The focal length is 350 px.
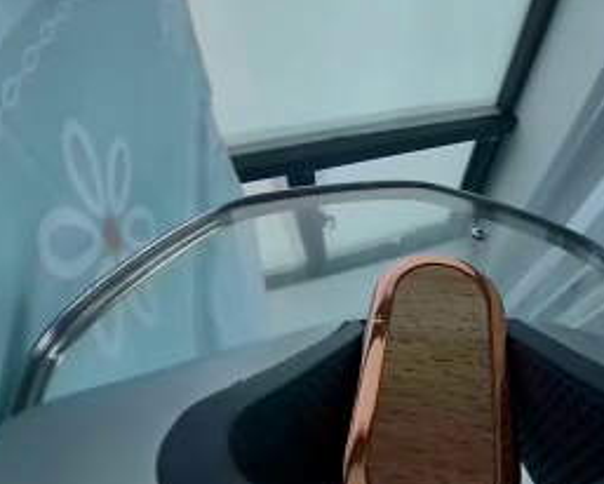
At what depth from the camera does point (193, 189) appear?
501 mm

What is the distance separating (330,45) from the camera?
953 mm

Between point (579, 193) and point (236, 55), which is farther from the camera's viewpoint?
point (579, 193)

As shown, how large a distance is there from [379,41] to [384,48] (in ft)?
0.104

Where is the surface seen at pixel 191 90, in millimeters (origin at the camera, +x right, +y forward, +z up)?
(-181, 536, 222)

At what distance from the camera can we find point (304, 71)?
3.354ft

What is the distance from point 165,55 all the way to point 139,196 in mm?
213

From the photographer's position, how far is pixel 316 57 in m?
0.984

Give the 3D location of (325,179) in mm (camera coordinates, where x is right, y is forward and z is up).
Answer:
(88, 1428, 245)

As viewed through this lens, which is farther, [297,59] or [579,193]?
[579,193]

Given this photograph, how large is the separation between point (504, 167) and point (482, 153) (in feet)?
0.426

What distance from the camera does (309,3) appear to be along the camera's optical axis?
2.731 feet

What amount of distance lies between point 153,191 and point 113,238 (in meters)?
0.102

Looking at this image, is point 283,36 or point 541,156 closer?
point 283,36

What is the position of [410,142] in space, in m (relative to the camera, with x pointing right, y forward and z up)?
(0.389, 1.239, 0.366)

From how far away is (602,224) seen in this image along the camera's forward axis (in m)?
1.088

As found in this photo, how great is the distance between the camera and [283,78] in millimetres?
1039

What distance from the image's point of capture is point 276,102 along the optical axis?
1.111m

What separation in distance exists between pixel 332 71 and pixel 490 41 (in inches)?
22.52

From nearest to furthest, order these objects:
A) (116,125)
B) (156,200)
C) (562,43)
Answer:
(116,125) < (156,200) < (562,43)

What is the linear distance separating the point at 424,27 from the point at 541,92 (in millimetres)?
533

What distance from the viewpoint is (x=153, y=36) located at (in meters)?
0.381

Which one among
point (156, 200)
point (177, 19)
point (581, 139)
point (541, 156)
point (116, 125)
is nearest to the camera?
point (116, 125)
